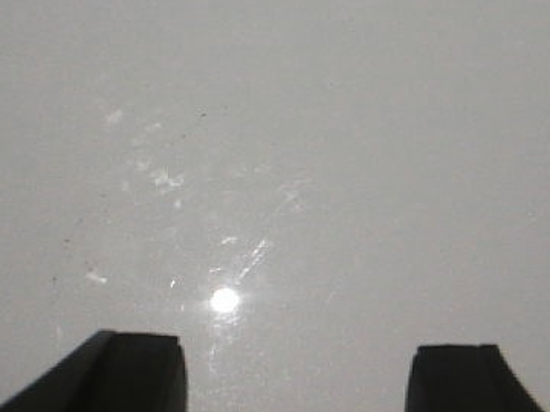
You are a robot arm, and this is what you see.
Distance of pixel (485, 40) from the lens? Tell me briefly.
The camera is 17.0 in from pixel (485, 40).
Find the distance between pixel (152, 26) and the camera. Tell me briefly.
The camera is 17.5 in from pixel (152, 26).
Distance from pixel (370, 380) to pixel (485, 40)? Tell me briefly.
Somewhere around 8.9 in.
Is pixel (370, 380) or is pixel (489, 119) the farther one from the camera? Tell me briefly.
Pixel (489, 119).
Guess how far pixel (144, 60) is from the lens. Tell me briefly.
Around 16.8 in.
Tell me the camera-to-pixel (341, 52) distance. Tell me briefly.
Somewhere near 16.8 in.
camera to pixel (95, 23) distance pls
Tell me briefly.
About 17.6 in.
